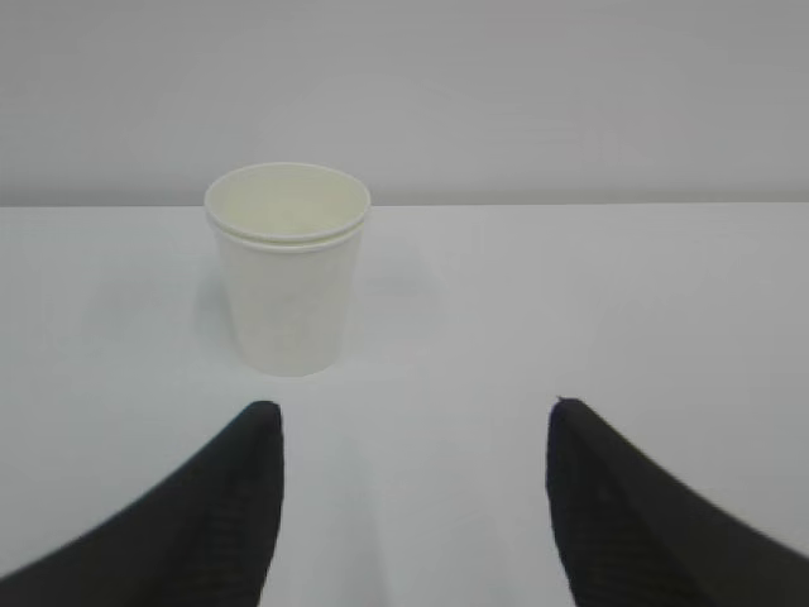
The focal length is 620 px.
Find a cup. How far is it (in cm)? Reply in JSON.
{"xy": [288, 266], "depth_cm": 26.2}
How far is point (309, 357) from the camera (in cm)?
30.0
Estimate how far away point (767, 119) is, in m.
0.498
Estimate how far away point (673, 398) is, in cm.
31.4
